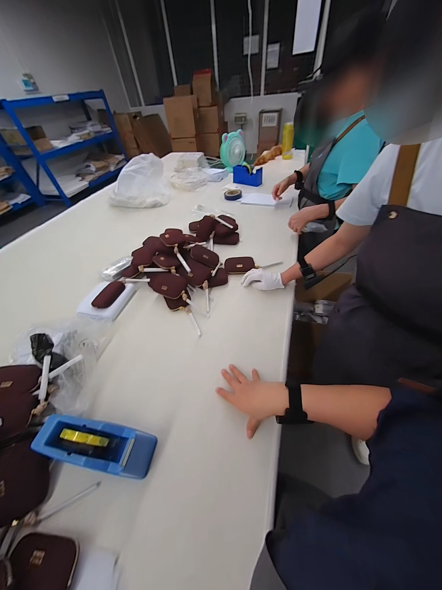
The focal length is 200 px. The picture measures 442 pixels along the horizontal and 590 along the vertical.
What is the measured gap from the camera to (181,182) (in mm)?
1447

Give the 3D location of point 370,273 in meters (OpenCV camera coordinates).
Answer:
(0.322, -0.046, 0.432)

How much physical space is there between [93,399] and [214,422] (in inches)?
11.90

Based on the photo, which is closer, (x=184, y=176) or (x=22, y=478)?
(x=22, y=478)

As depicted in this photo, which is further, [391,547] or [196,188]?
[196,188]

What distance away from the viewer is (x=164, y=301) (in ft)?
2.30

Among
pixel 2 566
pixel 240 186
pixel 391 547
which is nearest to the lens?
pixel 391 547

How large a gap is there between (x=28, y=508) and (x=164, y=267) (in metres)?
0.63

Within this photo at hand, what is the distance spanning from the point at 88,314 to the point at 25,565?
0.53 metres

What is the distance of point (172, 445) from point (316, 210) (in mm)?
891

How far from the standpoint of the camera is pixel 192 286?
73.5cm

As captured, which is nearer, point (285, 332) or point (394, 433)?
point (394, 433)

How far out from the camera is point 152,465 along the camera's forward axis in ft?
1.34

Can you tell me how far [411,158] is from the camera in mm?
355

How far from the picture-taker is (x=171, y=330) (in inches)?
24.64

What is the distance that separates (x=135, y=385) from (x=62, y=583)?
295 mm

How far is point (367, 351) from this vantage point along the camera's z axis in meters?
0.56

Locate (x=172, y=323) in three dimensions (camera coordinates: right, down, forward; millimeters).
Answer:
(-155, 92, 642)

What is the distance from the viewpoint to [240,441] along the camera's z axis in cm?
43.5

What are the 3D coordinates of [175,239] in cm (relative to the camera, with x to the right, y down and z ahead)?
(-17.6, -21.6, 78.4)

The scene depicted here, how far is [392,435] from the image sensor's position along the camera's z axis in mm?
271

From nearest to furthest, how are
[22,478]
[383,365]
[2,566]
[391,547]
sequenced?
[391,547] < [2,566] < [22,478] < [383,365]

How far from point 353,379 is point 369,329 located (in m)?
0.19
